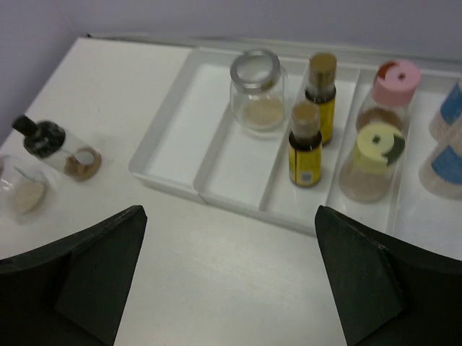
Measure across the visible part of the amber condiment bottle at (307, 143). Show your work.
Real span ≈ 3.5 cm
Edge pixels: (289, 143), (321, 143)
Span in pixels = 321 - 289 = 32 px
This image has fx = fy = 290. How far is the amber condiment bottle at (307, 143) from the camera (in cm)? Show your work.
Depth = focal length * real span / span in pixels = 290 * 3.5 / 32 = 31.7 cm
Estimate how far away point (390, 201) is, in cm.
37.1
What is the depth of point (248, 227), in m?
0.403
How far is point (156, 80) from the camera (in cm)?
57.5
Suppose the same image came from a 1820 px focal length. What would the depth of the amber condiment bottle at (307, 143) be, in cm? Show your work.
Depth = focal length * real span / span in pixels = 1820 * 3.5 / 32 = 199.1 cm
